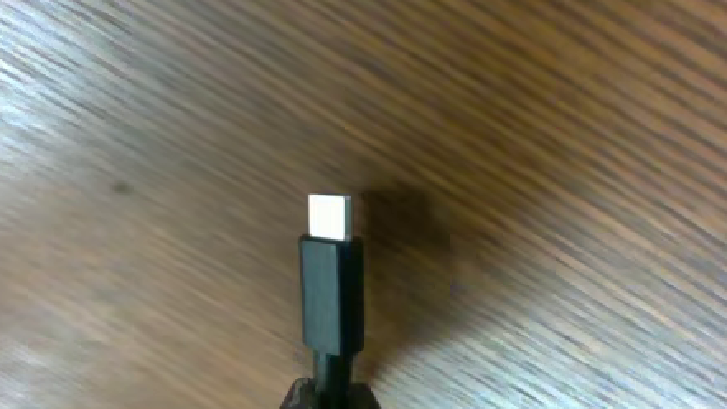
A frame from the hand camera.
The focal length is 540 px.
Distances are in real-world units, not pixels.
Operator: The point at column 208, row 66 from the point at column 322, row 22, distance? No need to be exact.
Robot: The distance is about 0.02 meters.
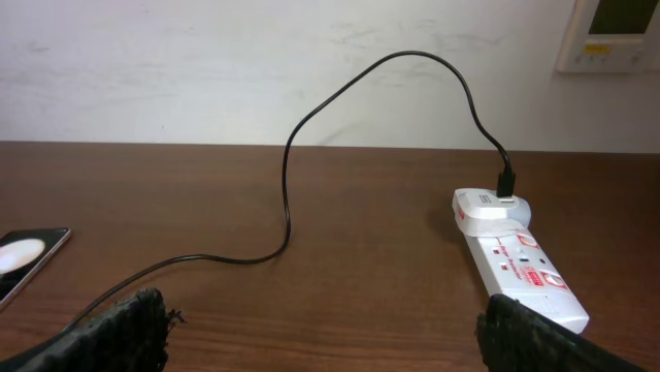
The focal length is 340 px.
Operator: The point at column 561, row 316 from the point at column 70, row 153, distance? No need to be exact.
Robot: The distance is about 0.77 meters.
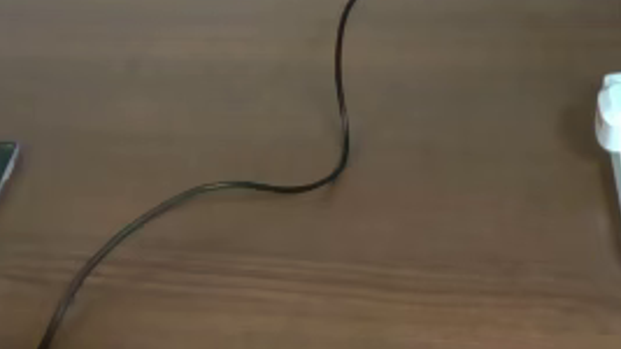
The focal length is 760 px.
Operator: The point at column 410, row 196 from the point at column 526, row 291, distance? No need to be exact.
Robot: The distance is about 0.12 meters.
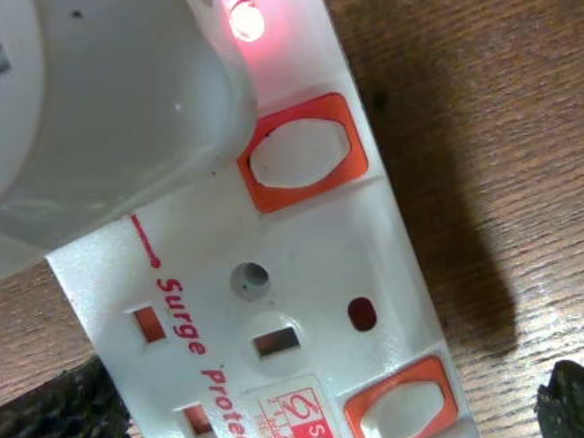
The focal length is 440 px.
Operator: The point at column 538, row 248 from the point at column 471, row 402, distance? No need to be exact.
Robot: The distance is about 0.04 meters.
